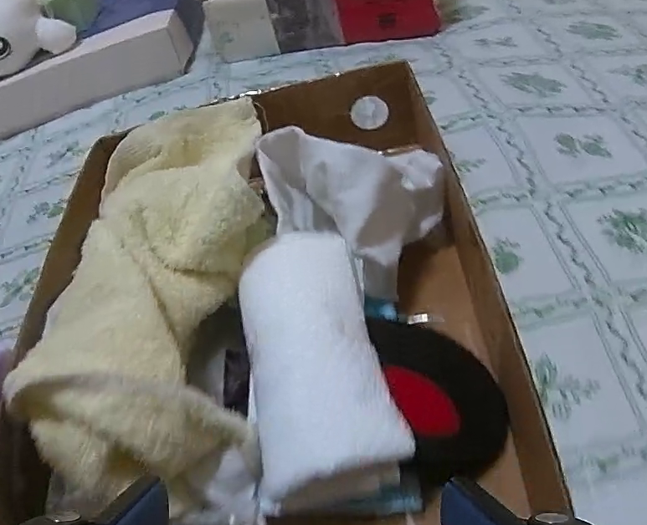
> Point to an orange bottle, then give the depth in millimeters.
This image doesn't seem to have an orange bottle in it.
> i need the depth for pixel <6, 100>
The depth is 581 mm.
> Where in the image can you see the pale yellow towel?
<148, 296>
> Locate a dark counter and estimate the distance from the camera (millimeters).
There isn't a dark counter in this view.
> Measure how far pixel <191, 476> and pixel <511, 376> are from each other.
Looks like 128 mm.
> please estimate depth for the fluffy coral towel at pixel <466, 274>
I don't see any fluffy coral towel in this image.
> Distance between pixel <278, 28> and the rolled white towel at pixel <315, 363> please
Roughly 432 mm.
